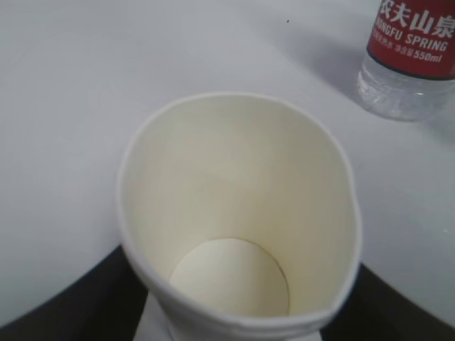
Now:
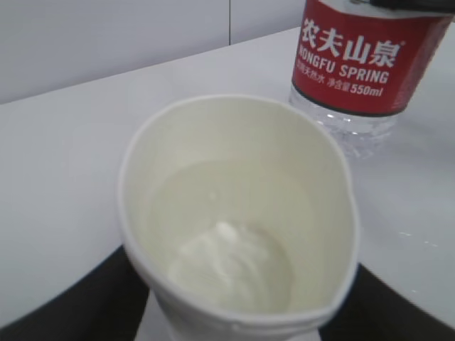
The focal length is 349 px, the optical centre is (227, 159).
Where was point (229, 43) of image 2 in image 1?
out of view
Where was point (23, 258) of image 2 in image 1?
[3, 119]
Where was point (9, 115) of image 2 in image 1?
out of view
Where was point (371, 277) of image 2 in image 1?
on the gripper
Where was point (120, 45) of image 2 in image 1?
out of view
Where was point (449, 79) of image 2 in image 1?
out of view
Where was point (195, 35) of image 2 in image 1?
out of view
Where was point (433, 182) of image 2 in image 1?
hidden
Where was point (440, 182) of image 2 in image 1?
hidden
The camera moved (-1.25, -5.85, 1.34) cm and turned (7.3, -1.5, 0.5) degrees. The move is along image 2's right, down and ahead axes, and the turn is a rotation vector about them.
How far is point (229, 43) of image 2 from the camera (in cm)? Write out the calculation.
In image 1: out of view, so can't triangulate
Depth by eye ≈ 55.4 cm
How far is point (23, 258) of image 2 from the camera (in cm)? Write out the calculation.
In image 1: (3, 119)
Lens distortion: small
Without the rotation = (3, 119) rotated by (-7.3, 1.5, -0.5) degrees = (17, 166)
Disparity in y = 166 - 258 = -92 px
Pixels from centre = 166 - 159 = 7 px
Depth = (focal length * move down - pixels from centre * move ahead) / disparity = (349 * (-5.85) - 7 * 1.34) / (-92) = (-2041.65 - 9.38) / (-92) = -2051.03 / (-92) = 22.3 cm
